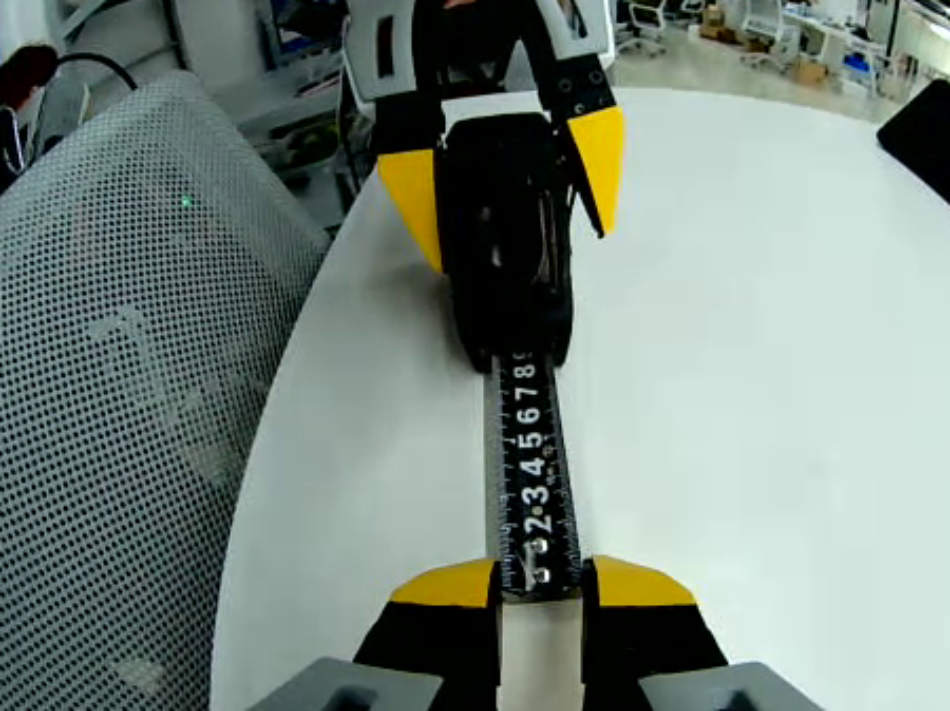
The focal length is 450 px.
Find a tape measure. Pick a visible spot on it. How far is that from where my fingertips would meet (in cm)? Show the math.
Where the fingertips would meet: pixel (556, 541), depth ≈ 12.5 cm
Tape measure: pixel (530, 479), depth ≈ 13.9 cm
Ahead = object depth - fingertip depth = 13.9 - 12.5 = 1.4 cm
Right of the fingertips ≈ -0.8 cm
Down from the fingertips ≈ -1.6 cm
Total distance = sqrt(ahead^2 + right^2 + down^2) = sqrt(1.4^2 + (-0.8)^2 + (-1.6)^2) = 2.3 cm
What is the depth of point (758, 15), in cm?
296.1
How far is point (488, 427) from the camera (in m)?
0.167
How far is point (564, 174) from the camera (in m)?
0.158
